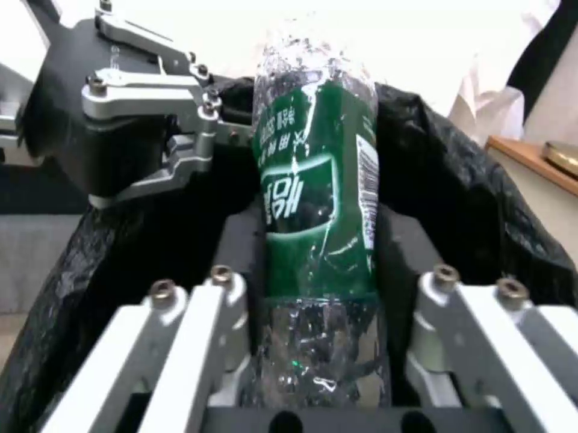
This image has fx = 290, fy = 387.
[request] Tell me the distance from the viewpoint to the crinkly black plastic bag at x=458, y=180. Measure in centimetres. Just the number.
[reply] 15.6
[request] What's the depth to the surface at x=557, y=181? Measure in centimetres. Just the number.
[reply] 62.4
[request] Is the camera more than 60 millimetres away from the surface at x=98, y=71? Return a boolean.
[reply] true
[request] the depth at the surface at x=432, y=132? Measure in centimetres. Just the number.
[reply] 16.1
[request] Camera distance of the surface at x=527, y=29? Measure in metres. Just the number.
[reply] 0.805
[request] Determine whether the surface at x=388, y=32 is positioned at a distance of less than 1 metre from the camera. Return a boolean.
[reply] true
